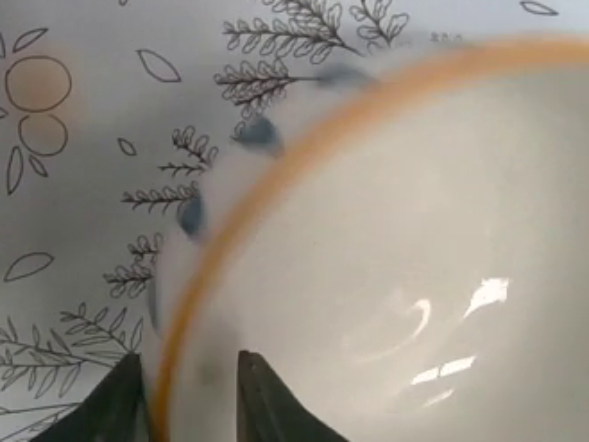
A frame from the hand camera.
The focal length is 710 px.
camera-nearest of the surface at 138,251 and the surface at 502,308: the surface at 138,251
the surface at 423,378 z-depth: 7.1 inches
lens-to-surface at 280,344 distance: 6.4 inches
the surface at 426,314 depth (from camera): 6.9 inches
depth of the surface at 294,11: 5.8 inches
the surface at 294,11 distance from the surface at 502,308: 3.5 inches
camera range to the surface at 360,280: 6.5 inches
